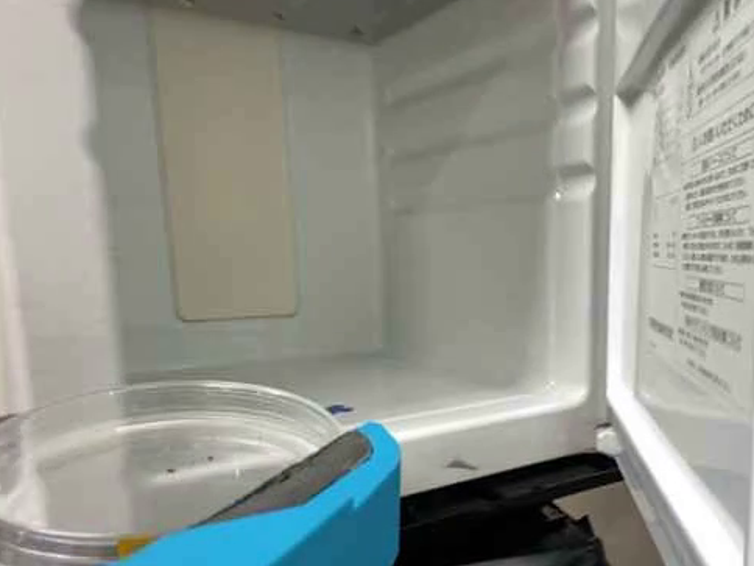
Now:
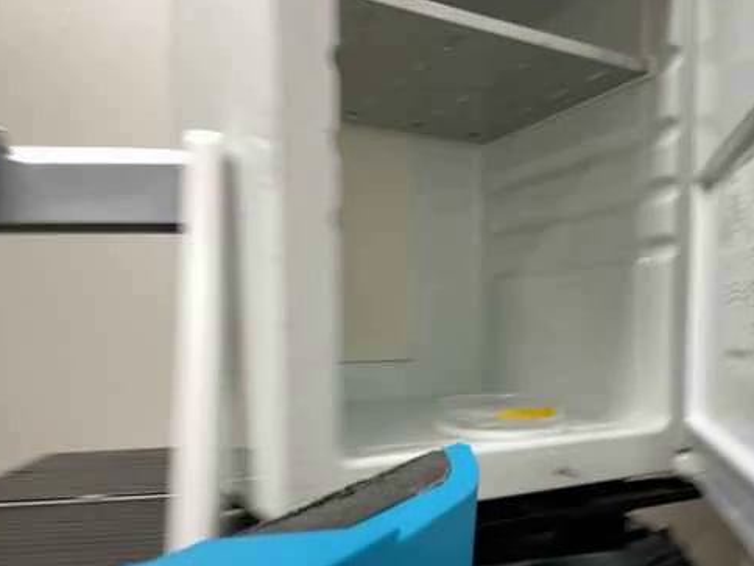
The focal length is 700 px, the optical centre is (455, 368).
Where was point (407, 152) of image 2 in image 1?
[273, 55]
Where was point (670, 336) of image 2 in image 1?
[589, 289]
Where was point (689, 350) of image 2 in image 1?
[612, 306]
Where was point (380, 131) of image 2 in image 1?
[236, 29]
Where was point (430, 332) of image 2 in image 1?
[317, 281]
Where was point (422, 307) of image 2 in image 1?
[305, 251]
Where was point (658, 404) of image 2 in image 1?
[576, 372]
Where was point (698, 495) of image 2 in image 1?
[622, 478]
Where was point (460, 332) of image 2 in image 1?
[354, 280]
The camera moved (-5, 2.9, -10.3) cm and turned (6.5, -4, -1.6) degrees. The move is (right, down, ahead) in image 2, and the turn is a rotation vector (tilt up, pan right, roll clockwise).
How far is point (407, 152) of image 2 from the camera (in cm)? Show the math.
Match in image 1: (273, 55)
Lens distortion: small
With the camera's turn undone = (273, 55) rotated by (-6.5, 4, 1.6) degrees = (338, 146)
Disparity in x = 338 - 407 = -69 px
Pixels from centre = 338 - 455 = -117 px
Depth = (focal length * move right - pixels from centre * move ahead) / disparity = (700 * (-5) - (-117) * (-10.3)) / (-69) = (-3500 - 1205.1) / (-69) = -4705.1 / (-69) = 68.2 cm
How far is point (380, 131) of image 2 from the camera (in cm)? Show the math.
Match in image 1: (236, 29)
Lens distortion: small
With the camera's turn undone = (236, 29) rotated by (-6.5, 4, 1.6) degrees = (305, 123)
Disparity in x = 305 - 380 = -75 px
Pixels from centre = 305 - 455 = -150 px
Depth = (focal length * move right - pixels from centre * move ahead) / disparity = (700 * (-5) - (-150) * (-10.3)) / (-75) = (-3500 - 1545) / (-75) = -5045 / (-75) = 67.3 cm
